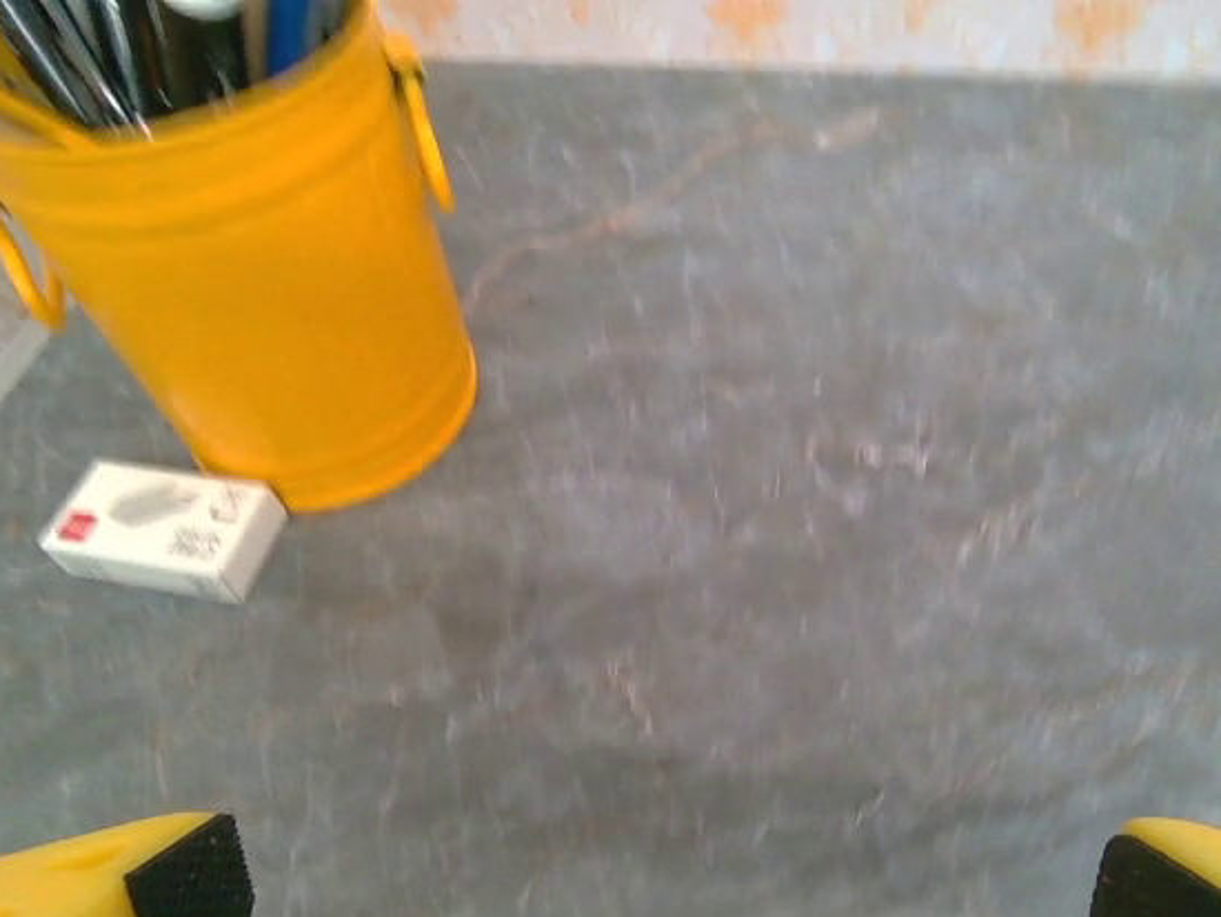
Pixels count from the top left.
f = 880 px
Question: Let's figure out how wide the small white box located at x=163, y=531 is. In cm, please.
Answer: 3.4 centimeters

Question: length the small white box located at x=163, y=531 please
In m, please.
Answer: 0.059 meters

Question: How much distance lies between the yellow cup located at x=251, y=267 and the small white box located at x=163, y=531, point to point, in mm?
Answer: 89 millimeters

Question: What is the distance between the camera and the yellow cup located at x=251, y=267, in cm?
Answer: 18.9 centimeters

